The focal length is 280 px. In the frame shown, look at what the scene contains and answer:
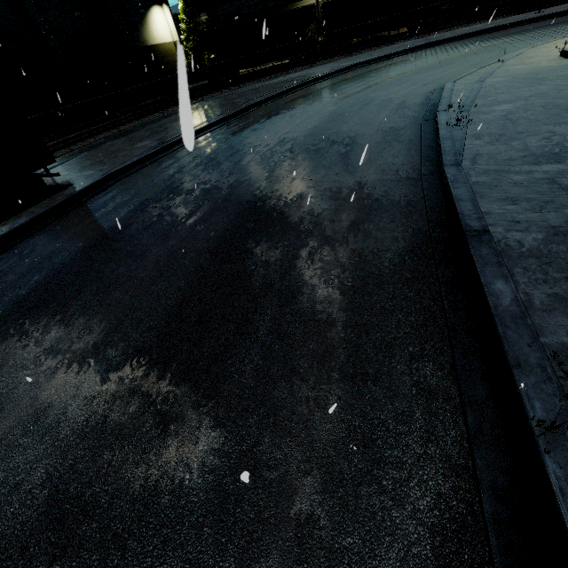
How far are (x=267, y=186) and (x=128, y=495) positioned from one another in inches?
273

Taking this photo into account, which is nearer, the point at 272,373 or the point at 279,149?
the point at 272,373

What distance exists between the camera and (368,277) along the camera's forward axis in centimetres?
434

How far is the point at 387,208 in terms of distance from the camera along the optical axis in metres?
5.73

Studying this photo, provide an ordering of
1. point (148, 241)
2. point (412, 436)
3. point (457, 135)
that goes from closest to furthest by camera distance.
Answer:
point (412, 436)
point (148, 241)
point (457, 135)

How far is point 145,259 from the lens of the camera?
19.8 feet

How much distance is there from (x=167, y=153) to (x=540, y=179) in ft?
42.3

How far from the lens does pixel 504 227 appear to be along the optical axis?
418 cm

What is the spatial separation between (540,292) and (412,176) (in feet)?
13.9

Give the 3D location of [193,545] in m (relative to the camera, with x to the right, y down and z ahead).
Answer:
(-0.75, 2.16, 2.35)

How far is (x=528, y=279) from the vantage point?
11.2 ft

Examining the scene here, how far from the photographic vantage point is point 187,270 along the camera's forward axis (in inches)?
214

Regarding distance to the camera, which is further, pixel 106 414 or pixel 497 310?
pixel 106 414

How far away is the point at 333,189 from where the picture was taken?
6.84 meters

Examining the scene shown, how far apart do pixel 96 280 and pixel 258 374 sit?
14.4 ft

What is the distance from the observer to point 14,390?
13.1 feet

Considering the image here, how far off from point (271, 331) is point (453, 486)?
96.0 inches

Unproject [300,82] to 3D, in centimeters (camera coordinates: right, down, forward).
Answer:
(112, -1370, 1936)

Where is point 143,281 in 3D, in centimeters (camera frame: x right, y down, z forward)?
(-269, -4, 542)

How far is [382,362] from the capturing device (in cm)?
325

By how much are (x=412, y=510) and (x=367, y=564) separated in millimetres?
509

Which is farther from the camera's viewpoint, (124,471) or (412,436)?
(124,471)

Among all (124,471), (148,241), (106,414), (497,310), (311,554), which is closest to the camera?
(311,554)
